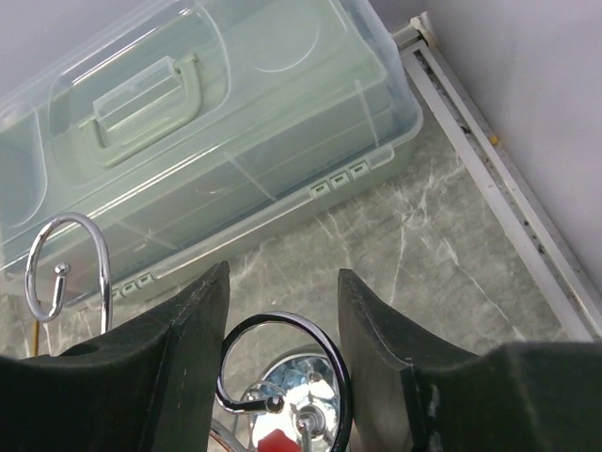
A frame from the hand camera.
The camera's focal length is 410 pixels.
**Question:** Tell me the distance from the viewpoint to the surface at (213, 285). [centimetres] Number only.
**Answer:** 12.0

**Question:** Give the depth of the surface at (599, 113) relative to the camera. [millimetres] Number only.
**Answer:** 288

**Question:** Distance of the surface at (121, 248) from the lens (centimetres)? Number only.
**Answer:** 37.8

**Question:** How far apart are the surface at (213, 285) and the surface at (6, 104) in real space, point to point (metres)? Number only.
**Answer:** 0.410

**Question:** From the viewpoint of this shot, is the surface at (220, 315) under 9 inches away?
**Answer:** yes

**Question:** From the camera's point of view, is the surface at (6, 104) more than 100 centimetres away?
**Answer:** no

